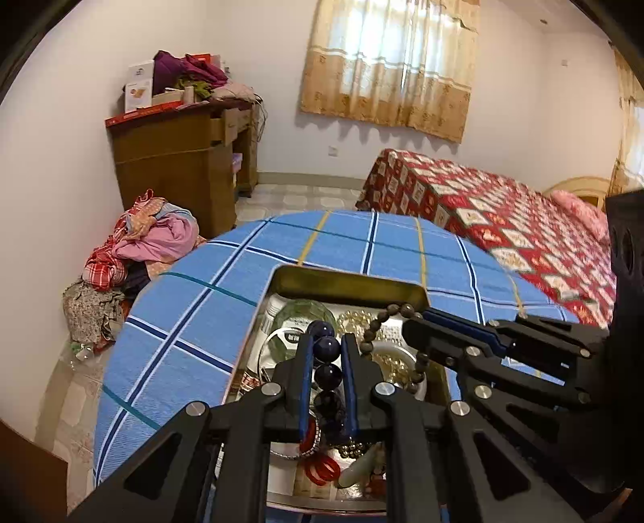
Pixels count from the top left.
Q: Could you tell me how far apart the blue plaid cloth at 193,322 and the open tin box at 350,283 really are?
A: 15.6 cm
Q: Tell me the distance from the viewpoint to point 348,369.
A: 9.1 cm
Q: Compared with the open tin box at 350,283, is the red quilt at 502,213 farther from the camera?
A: Yes
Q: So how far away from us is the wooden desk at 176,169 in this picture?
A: 89.8 cm
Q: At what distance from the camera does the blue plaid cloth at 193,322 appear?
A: 20.8 cm
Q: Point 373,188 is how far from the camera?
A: 139.3 cm
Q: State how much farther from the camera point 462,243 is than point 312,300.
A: 12.8 cm
